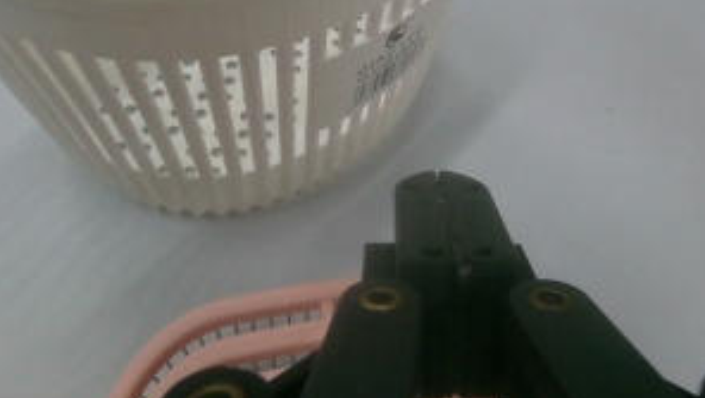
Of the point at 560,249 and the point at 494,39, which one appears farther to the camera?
the point at 494,39

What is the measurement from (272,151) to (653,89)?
0.602ft

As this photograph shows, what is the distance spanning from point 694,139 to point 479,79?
98mm

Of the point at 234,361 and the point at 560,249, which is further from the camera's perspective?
the point at 560,249

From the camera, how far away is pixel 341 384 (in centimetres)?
5.6

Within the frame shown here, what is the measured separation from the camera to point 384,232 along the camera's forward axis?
184 millimetres

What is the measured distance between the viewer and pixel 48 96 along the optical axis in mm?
129

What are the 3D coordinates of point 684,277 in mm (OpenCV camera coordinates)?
(124, 29, 185)

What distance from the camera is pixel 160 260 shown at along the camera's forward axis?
0.568 ft

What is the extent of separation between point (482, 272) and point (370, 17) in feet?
0.24

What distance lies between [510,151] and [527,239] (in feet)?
0.13

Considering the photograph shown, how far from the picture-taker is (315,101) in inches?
5.34

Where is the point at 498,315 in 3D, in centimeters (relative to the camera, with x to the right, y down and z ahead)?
(2.1, 1.7, 7.4)

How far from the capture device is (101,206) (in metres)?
0.18

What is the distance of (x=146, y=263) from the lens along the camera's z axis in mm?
172

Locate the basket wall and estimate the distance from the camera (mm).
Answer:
(239, 101), 133 mm

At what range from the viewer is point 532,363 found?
62 mm

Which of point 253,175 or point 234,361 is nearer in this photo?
point 234,361
